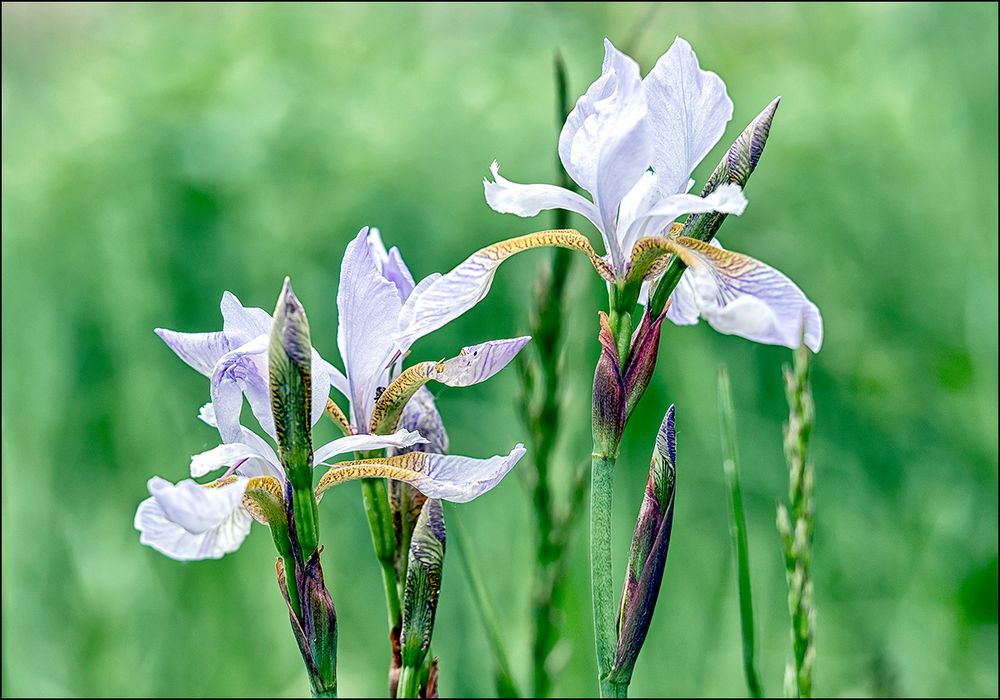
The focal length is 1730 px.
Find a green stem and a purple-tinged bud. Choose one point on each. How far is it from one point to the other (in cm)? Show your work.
Green stem: at (383, 541), depth ≈ 35.7 cm
Purple-tinged bud: at (646, 554), depth ≈ 33.6 cm
Offset in the image plane ≈ 5.2 cm
Depth offset = 35.7 - 33.6 = 2.1 cm
Straight-line distance = √(offset in the image plane² + depth offset²) = √(5.2² + 2.1²) = 5.6 cm
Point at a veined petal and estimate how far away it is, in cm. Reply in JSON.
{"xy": [609, 139], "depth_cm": 33.6}
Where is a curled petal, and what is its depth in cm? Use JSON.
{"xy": [477, 283], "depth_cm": 33.5}
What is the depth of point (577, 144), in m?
0.34
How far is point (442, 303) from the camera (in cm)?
33.2
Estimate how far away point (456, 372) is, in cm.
34.4
